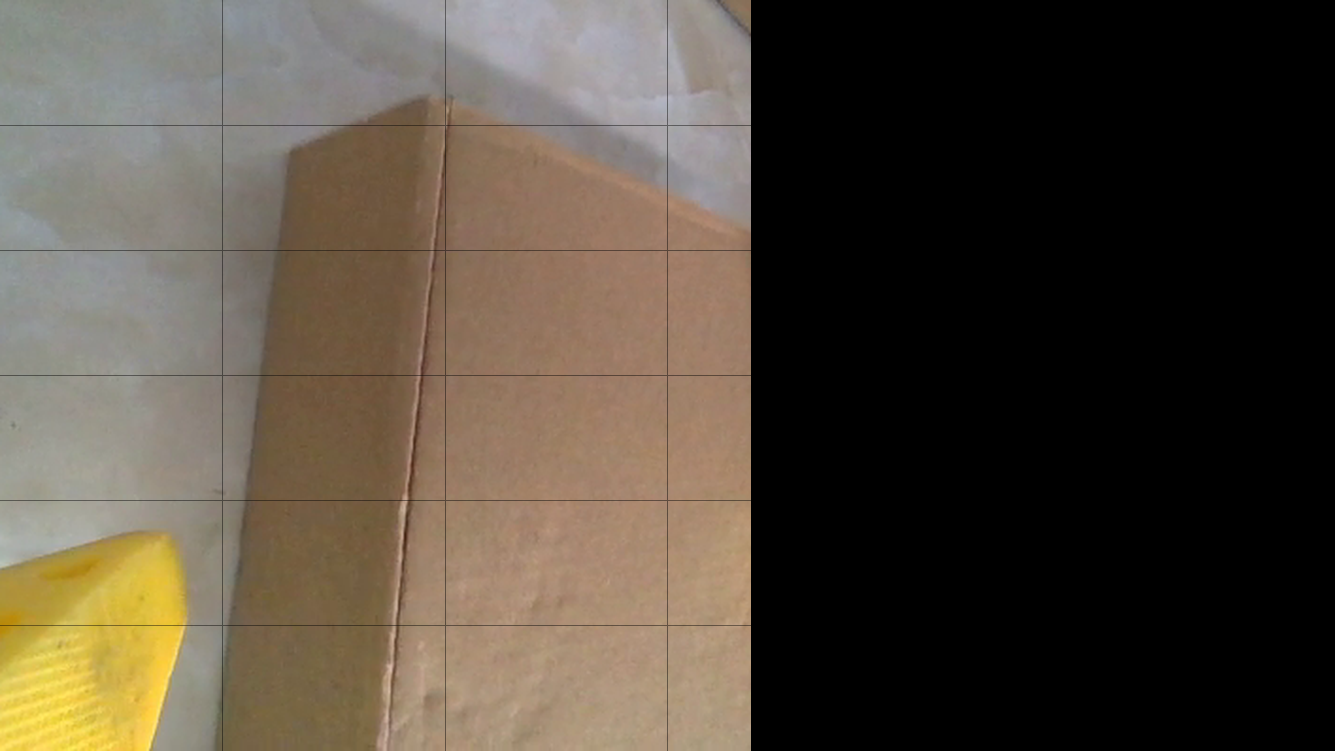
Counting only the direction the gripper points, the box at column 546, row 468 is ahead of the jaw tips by 4.9 centimeters.
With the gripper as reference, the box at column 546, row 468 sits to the right.
